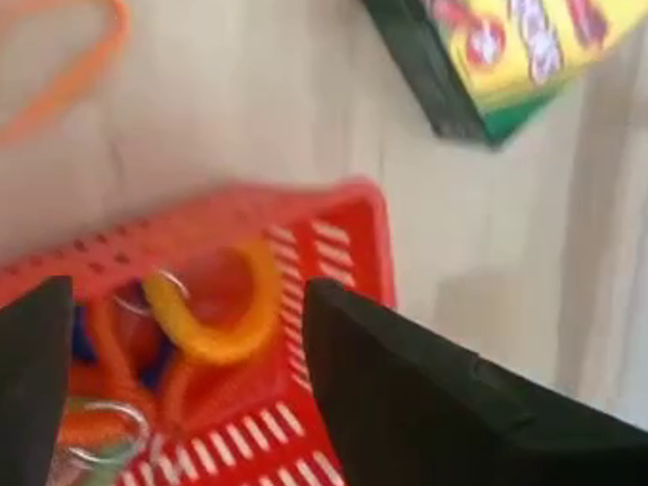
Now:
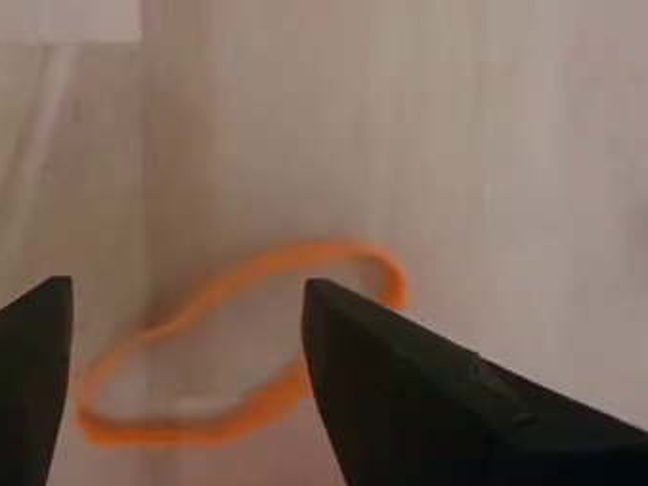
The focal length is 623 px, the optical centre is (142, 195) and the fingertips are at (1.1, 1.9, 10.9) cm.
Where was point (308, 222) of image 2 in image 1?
out of view
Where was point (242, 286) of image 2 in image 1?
[7, 21]
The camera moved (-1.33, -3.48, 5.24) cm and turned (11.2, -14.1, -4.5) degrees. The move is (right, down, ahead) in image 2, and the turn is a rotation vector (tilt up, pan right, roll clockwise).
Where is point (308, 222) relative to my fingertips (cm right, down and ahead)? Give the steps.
Match in image 1: out of view, so can't triangulate
Depth ≈ 13.7 cm
Right of the camera = (x − centre x) × depth / focal length = (308 − 142) × 13.7 / 623 = 3.7 cm
Down from the camera = (y − centre y) × depth / focal length = (222 − 195) × 13.7 / 623 = 0.6 cm
From the fingertips = (right, down, depth) − fingertips = (3.7, 0.6, 13.7) − (1.1, 1.9, 10.9) = (2.6, -1.3, 2.8) cm
Between the fingers? no
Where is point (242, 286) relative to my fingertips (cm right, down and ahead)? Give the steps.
Match in image 1: (7, 21)
Lens distortion: small
Corrected for the turn = (7, 21) rotated by (-11.2, 14.1, 4.5) degrees = (173, 146)
Shift in y = 146 − 286 = -140 px
Pixels from centre = 146 − 195 = -49 px
Depth = (focal length × move down − pixels from centre × move ahead) / shift = (623 × (-3.48) − (-49) × 5.24) / (-140) = (-2168.04 − (-256.76)) / (-140) = -1911.28 / (-140) = 13.7 cm
Right of the camera = (x − centre x) × depth / focal length = (242 − 142) × 13.7 / 623 = 2.2 cm
Down from the camera = (y − centre y) × depth / focal length = (286 − 195) × 13.7 / 623 = 2.0 cm
From the fingertips = (right, down, depth) − fingertips = (2.2, 2.0, 13.7) − (1.1, 1.9, 10.9) = (1.1, 0.1, 2.8) cm
Between the fingers? no
